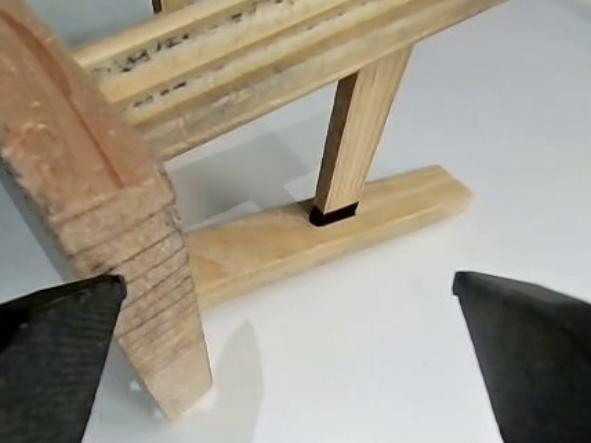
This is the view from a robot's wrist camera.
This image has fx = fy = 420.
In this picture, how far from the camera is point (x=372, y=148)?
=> 21.4 cm
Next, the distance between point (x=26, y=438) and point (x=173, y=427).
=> 13.8 cm
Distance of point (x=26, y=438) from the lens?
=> 6.3 cm
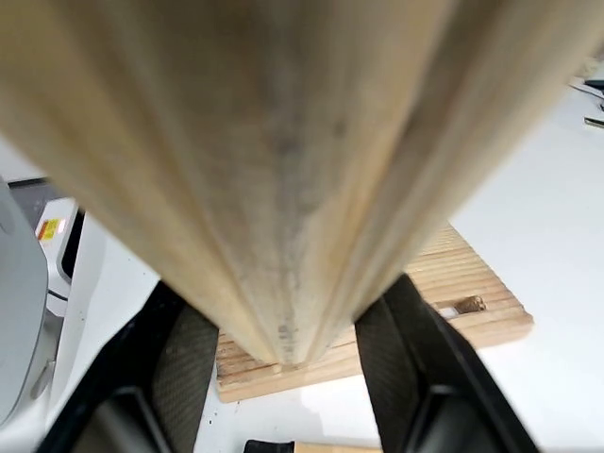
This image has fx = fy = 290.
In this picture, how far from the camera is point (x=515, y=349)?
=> 22.8 cm
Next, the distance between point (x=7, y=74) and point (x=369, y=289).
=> 6.9 cm
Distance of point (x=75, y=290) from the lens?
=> 25.4 cm
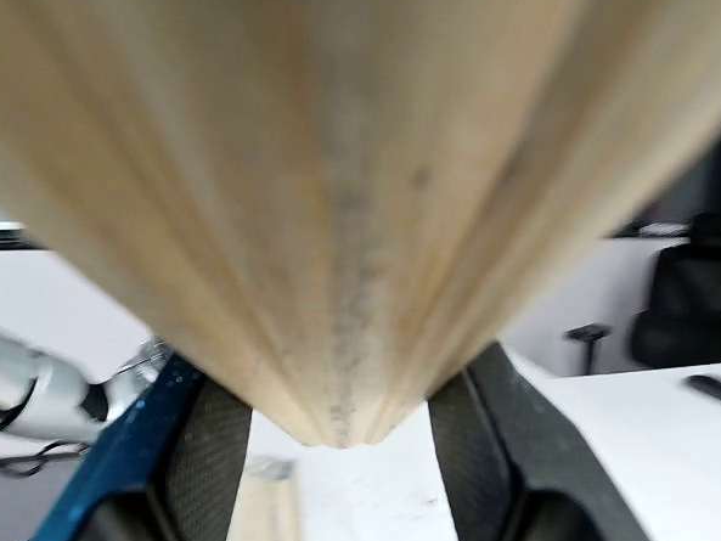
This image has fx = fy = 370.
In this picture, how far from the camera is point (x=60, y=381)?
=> 33.5 cm
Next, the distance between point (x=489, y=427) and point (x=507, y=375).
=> 1.1 cm
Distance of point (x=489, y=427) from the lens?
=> 5.6 cm
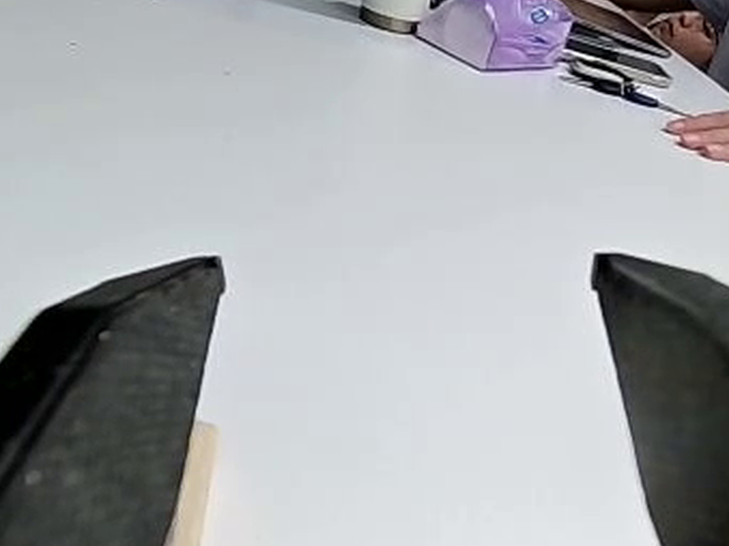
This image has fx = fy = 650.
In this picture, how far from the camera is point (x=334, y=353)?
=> 23.0 cm
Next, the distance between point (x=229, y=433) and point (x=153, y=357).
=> 12.1 cm
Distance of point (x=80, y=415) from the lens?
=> 6.7 cm
